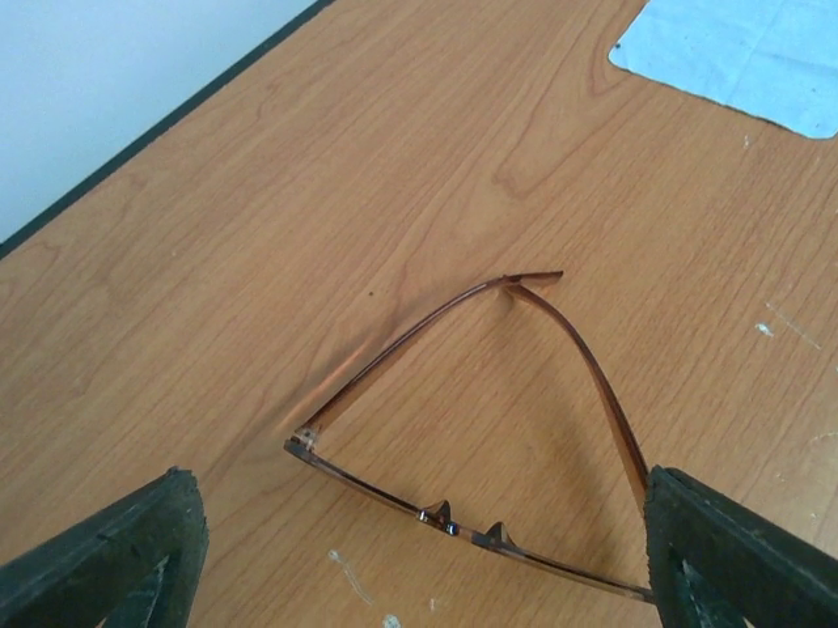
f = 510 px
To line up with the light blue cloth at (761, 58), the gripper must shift right.
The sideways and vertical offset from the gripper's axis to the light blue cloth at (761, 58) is 20.6 cm right and 8.5 cm up.
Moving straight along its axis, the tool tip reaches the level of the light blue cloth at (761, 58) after 27.6 cm.
